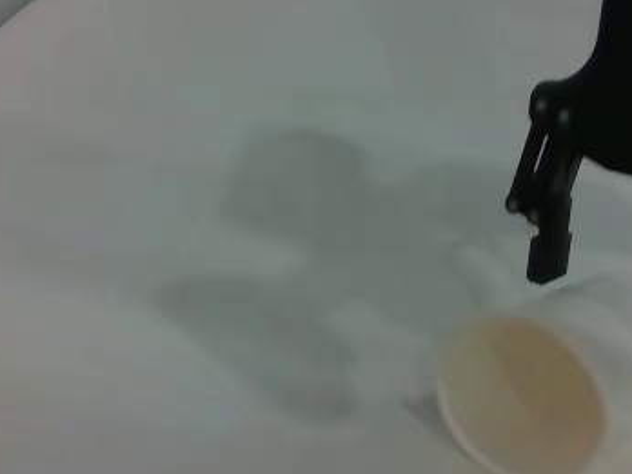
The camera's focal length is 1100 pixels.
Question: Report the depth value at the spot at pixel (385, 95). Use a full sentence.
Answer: The camera depth at the spot at pixel (385, 95) is 65.4 centimeters.

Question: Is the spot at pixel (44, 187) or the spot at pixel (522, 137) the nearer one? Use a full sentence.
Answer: Of the spot at pixel (44, 187) and the spot at pixel (522, 137), nearest the camera position is the spot at pixel (44, 187).

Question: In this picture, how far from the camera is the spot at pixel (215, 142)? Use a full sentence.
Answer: The spot at pixel (215, 142) is at a depth of 59.3 centimeters.

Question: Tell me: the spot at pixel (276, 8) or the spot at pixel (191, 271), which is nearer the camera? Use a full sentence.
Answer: Looking at the spot at pixel (276, 8) and the spot at pixel (191, 271), the camera sits closer to the spot at pixel (191, 271).

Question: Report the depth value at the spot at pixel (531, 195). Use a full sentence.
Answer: The camera sees the spot at pixel (531, 195) at a depth of 41.8 centimeters.

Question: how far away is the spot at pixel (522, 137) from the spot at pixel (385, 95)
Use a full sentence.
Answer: The spot at pixel (385, 95) and the spot at pixel (522, 137) are 8.4 centimeters apart.

